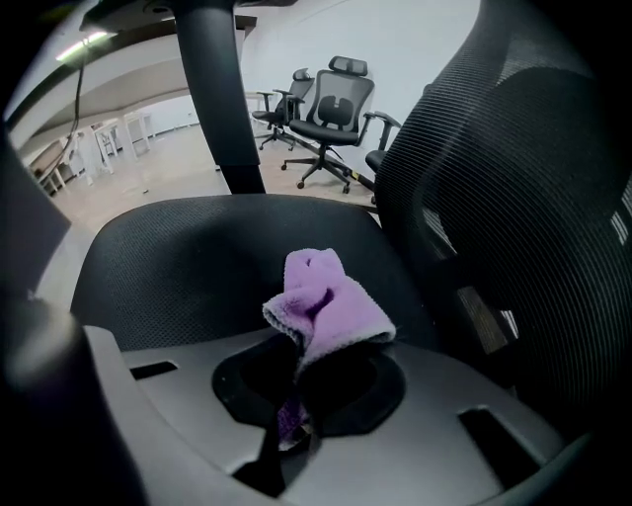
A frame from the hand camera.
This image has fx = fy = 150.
### How far into the scene is the wad near column 178, row 257, counting from the camera in centimetres? Number only.
10.6

### Is pixel column 376, row 264 in front of pixel column 340, row 210, as seen from the camera?
Yes.

### Please tell me the depth of pixel column 318, row 303 as seen from the camera. In centimetres, please. Number only.
9.4

